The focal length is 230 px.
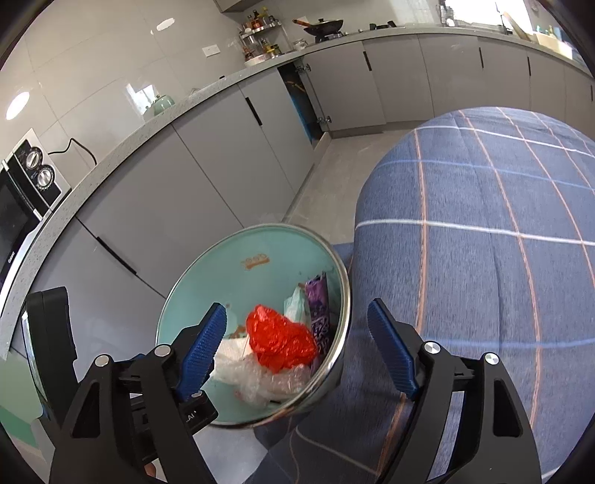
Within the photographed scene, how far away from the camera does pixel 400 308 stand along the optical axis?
12.5 centimetres

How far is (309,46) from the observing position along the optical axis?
1156 millimetres

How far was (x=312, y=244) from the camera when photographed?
0.224 metres

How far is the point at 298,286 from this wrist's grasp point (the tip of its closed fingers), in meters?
0.211

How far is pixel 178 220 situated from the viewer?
0.633 meters

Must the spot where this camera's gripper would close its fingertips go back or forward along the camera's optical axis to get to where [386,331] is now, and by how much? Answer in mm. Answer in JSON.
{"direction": "back", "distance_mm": 42}

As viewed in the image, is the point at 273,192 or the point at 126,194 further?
the point at 273,192

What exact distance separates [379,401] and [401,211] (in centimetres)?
14.4

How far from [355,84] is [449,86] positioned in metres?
0.674

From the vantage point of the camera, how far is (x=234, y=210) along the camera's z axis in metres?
0.842

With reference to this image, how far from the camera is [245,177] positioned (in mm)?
882

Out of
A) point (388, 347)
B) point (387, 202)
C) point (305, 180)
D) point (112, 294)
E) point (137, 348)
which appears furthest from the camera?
point (305, 180)

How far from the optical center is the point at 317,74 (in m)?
1.303

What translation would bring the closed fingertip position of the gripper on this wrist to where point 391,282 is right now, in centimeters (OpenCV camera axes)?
(6.2, -1.2, 0.9)

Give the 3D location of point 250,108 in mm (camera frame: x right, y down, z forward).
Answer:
(-192, -590, 858)

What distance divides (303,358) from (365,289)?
0.112m

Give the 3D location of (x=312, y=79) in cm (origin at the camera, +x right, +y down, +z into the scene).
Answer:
(13.2, -119.2, 135.3)

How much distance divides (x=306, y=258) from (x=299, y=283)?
0.075m

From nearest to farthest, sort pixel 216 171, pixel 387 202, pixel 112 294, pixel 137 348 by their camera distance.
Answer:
1. pixel 387 202
2. pixel 112 294
3. pixel 137 348
4. pixel 216 171

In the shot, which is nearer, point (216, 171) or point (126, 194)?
point (126, 194)

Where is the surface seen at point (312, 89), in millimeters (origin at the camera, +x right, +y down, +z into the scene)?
(137, -1145, 1414)

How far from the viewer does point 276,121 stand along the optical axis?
3.386 ft

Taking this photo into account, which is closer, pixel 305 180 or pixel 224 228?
pixel 224 228

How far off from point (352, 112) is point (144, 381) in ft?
5.940

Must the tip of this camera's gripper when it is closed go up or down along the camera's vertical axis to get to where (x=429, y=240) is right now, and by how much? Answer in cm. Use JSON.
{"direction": "up", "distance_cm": 4.0}

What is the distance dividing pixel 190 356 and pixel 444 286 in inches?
5.67

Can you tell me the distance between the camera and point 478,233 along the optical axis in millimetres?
134
